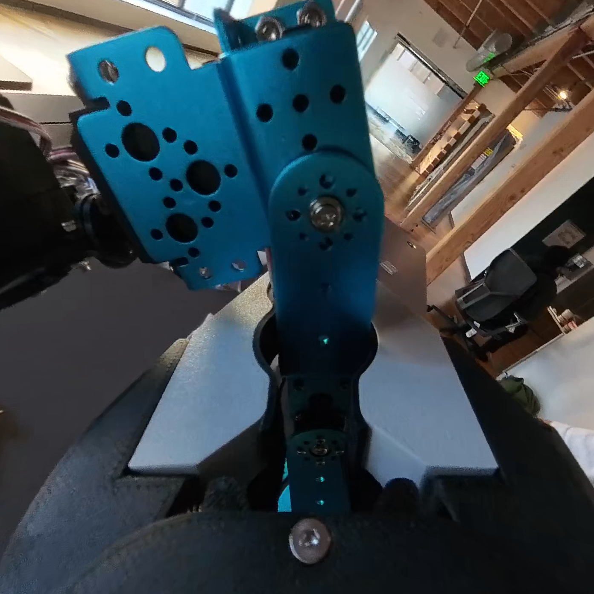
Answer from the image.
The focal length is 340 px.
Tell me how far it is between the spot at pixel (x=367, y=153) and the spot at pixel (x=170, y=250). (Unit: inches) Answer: 2.1 inches.
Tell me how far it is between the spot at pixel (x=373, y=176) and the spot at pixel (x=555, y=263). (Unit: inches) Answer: 153.4 inches.
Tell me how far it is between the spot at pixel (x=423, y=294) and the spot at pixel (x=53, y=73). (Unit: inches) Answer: 126.5 inches.
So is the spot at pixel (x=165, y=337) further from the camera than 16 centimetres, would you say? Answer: Yes.
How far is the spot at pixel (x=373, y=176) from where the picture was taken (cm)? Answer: 7.1 centimetres.
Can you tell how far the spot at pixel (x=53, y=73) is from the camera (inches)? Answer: 105.1 inches.
